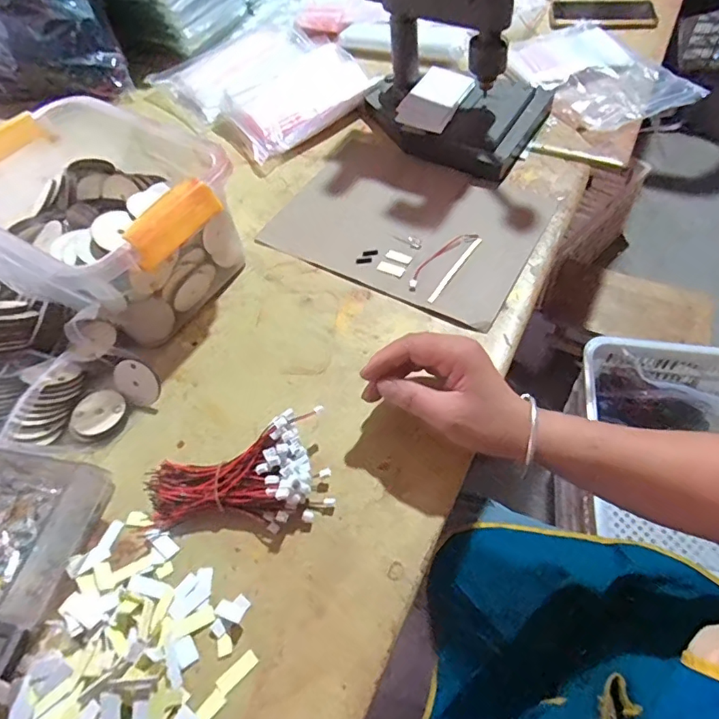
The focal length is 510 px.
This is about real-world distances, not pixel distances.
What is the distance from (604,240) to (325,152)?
1127 mm

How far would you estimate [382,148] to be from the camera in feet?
2.149

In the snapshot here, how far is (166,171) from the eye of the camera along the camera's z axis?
0.545 metres

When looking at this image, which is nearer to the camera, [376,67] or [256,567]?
[256,567]

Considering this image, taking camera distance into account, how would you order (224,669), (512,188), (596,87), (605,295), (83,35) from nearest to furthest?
(224,669) < (512,188) < (596,87) < (83,35) < (605,295)

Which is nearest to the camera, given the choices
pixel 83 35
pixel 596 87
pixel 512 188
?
pixel 512 188

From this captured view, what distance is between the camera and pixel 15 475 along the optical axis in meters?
0.450

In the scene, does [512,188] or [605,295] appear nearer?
[512,188]

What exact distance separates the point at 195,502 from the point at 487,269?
0.342 metres

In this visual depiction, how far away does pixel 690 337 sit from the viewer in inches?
40.79

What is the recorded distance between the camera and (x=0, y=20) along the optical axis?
2.393 feet

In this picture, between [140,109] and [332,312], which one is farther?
[140,109]

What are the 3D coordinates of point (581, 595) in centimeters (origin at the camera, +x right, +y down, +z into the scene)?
(22.0, 23.1, 49.7)

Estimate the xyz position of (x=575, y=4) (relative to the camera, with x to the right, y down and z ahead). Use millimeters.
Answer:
(370, -607, 828)

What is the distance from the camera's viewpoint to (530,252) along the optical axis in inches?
20.66

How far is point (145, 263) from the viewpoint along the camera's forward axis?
427 mm

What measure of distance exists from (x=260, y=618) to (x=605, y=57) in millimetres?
814

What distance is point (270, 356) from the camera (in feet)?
1.610

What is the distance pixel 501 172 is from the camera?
586mm

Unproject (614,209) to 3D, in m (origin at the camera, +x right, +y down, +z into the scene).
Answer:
(0.763, -0.448, 1.453)

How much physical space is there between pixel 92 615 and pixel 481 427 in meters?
0.291

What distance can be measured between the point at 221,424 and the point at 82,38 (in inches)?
25.14

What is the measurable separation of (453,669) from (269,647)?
0.314 meters
